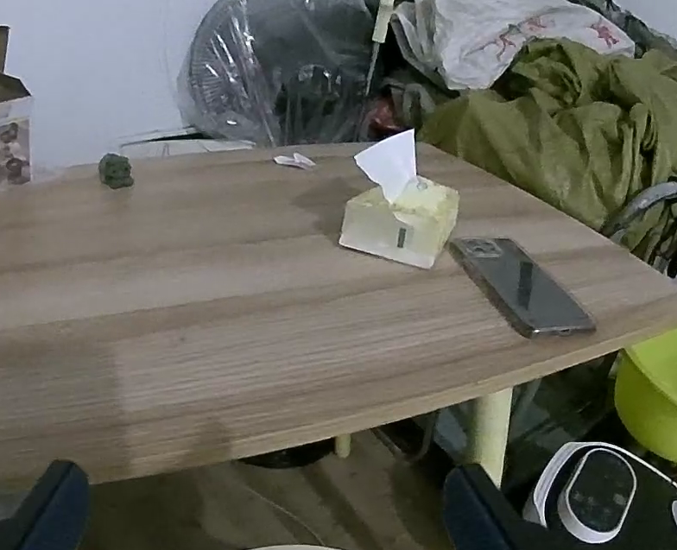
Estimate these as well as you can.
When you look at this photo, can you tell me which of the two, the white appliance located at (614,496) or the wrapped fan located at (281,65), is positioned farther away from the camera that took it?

The wrapped fan.

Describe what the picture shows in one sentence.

A wood-grain table holds a pack of tissues, a phone and a small dark green object, with a plastic-wrapped fan and a heap of olive fabric behind it.

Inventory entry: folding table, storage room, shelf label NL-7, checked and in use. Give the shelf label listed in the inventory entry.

NL-7

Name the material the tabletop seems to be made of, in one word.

Wood

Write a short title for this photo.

Tabletop in a cluttered room

